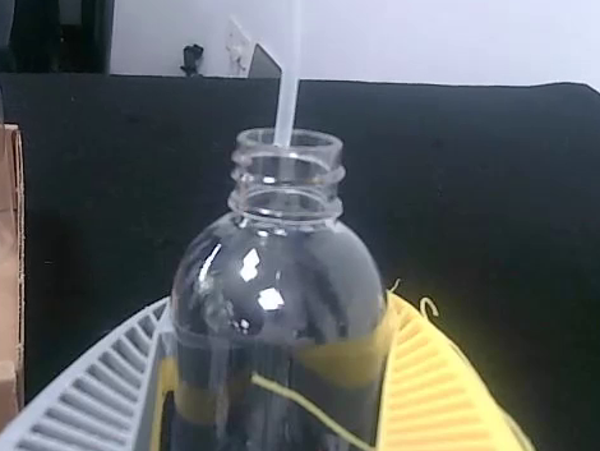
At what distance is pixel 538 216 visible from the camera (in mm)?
482

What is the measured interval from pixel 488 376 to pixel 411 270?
0.276 ft

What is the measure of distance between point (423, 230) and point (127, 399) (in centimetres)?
34.7

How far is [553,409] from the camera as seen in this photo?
0.309 meters

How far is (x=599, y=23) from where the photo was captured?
0.745m

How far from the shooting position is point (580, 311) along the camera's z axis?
38.6 centimetres

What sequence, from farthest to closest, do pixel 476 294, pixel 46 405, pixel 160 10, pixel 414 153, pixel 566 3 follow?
pixel 160 10, pixel 566 3, pixel 414 153, pixel 476 294, pixel 46 405

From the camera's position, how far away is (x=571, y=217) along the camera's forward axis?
0.493 metres

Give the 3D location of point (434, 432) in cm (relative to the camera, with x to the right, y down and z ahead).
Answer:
(2.1, 3.3, 9.3)

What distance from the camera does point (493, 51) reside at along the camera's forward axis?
85.9cm

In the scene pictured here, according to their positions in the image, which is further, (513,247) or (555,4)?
(555,4)

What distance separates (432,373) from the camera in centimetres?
10.6

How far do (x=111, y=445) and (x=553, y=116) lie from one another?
703 mm

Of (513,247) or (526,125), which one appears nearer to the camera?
(513,247)

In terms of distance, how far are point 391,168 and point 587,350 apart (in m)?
0.208

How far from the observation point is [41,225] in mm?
351

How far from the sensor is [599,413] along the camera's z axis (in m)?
0.315

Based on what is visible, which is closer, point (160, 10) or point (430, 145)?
point (430, 145)

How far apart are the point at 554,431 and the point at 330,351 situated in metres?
0.244

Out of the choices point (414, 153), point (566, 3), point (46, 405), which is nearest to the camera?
point (46, 405)

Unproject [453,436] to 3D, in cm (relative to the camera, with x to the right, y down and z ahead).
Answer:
(2.4, 3.3, 9.2)

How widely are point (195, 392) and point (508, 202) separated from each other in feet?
1.417

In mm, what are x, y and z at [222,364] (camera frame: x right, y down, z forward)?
(-14, 25, 103)
